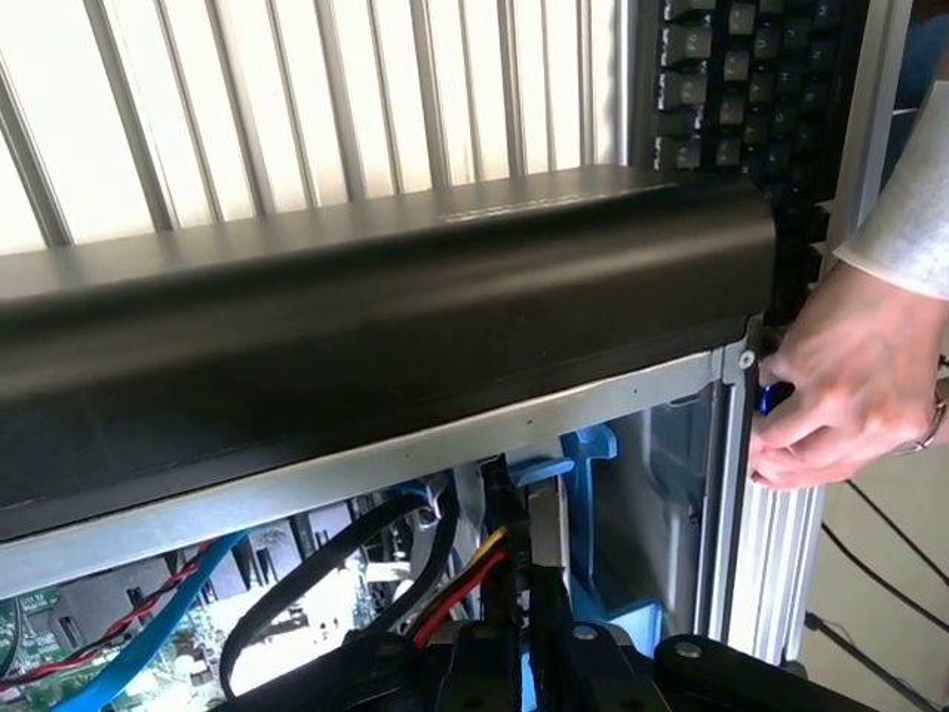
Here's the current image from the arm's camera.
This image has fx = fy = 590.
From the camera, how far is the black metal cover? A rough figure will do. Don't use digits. four inches
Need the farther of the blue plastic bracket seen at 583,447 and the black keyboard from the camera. the black keyboard
